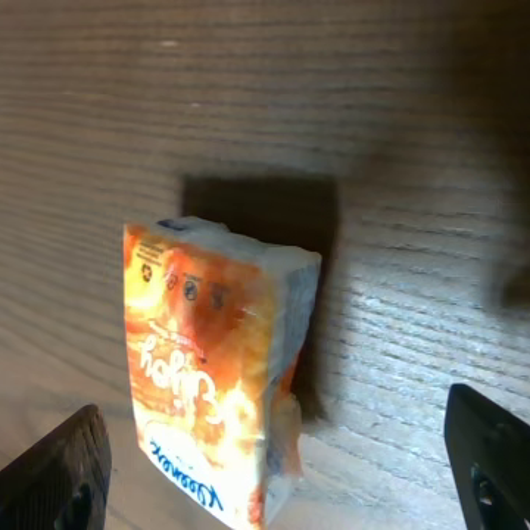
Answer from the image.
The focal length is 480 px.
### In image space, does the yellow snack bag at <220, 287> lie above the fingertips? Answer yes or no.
yes

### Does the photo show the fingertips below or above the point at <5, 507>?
above

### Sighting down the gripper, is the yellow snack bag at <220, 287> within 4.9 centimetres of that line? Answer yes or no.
yes

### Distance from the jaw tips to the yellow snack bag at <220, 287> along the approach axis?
~0.8 inches

